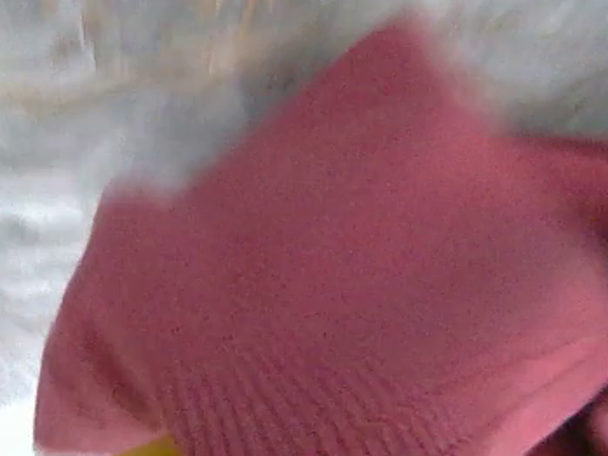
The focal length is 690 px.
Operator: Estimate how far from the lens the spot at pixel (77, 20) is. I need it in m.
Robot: 0.184 m
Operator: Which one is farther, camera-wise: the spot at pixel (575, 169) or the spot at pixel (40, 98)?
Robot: the spot at pixel (575, 169)
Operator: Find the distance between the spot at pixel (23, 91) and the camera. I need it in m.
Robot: 0.184 m
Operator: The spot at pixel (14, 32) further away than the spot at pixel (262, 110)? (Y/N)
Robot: N
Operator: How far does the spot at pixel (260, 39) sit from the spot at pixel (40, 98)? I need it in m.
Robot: 0.067 m
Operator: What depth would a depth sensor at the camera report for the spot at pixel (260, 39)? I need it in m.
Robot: 0.204 m
